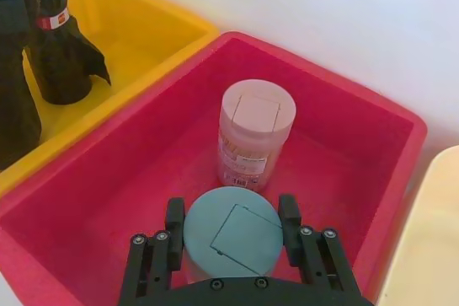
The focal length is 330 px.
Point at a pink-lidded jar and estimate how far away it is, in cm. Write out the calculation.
Pixel: (255, 131)
Opposite edges: (219, 126), (285, 141)
Span in pixels = sqrt((285 - 219)^2 + (141 - 126)^2) = 68 px
Real span: about 4.5 cm
Distance from the camera = focal length * real span / span in pixels = 330 * 4.5 / 68 = 21.8 cm
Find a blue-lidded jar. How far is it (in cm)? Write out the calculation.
Pixel: (233, 232)
Opposite edges: (183, 233), (281, 230)
Span in pixels = sqrt((281 - 183)^2 + (233 - 230)^2) = 98 px
Real span: about 4.5 cm
Distance from the camera = focal length * real span / span in pixels = 330 * 4.5 / 98 = 15.2 cm
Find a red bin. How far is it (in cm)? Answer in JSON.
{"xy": [352, 187], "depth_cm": 27.2}
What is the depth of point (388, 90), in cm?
25.1
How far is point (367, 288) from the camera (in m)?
0.160
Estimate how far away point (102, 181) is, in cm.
22.9
